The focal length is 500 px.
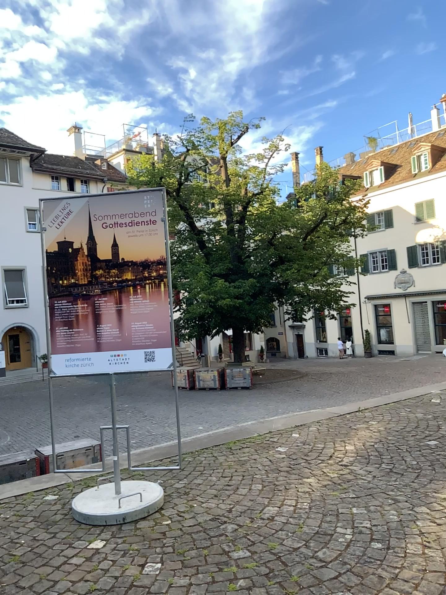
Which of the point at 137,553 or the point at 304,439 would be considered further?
the point at 304,439

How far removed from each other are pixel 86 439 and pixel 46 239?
7.42ft

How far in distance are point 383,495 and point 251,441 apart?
1.65 m

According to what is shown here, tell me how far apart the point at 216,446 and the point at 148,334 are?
1.72m

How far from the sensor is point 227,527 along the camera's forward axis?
3066mm

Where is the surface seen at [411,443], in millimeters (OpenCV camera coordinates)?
(1728, 1396, 4543)

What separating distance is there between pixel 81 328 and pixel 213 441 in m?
1.93

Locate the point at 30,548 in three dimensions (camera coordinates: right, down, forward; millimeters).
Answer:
(-1133, 1520, 2938)

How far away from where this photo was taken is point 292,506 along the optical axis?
10.9ft

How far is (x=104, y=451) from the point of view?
4.59 m

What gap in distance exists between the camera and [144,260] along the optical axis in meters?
3.60

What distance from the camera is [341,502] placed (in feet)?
11.0

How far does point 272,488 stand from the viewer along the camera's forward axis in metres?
3.68

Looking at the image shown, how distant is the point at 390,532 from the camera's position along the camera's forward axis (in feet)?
9.47

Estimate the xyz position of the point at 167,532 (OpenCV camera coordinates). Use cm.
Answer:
(-34, 148, 305)

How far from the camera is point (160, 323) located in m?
3.59

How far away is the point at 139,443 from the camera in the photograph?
4691mm

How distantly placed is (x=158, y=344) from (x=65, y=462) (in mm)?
1689

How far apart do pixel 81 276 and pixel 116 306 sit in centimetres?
34
